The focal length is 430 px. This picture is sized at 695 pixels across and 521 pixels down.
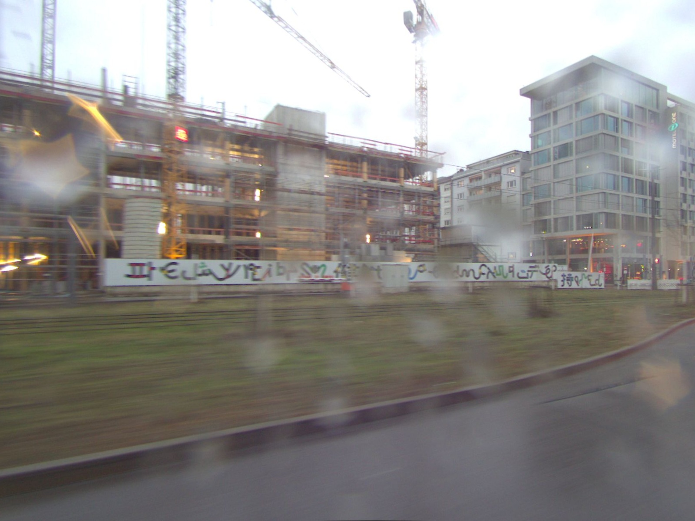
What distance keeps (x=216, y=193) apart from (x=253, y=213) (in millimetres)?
4103

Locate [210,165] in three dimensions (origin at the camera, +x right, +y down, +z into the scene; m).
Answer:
(-14.07, -9.46, 45.43)

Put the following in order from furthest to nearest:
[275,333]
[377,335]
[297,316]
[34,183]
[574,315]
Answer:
[34,183], [297,316], [574,315], [275,333], [377,335]

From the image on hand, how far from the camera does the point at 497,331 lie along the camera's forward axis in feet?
30.5

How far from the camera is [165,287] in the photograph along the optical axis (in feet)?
117

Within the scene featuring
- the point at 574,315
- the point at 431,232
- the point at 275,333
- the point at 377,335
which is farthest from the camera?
the point at 431,232

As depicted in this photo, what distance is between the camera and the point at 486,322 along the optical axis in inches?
448

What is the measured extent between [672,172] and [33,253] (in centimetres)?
9550

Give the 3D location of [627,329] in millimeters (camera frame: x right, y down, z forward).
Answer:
(6343, 1500, 9301)

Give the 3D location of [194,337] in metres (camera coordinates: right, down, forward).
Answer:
(-3.18, 1.55, 9.19)

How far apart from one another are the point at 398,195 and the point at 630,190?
4513 cm

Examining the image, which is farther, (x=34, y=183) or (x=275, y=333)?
(x=34, y=183)

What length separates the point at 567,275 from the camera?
52.8 m

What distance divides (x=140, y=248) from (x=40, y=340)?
28.1m

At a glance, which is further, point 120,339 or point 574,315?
point 574,315

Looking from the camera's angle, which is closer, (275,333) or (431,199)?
(275,333)

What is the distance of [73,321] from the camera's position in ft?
43.3

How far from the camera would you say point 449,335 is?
346 inches

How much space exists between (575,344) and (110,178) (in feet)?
140

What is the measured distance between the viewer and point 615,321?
34.3 feet

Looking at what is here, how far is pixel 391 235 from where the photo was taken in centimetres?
5424

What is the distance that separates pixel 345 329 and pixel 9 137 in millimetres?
40227

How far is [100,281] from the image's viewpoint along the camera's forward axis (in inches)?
1569
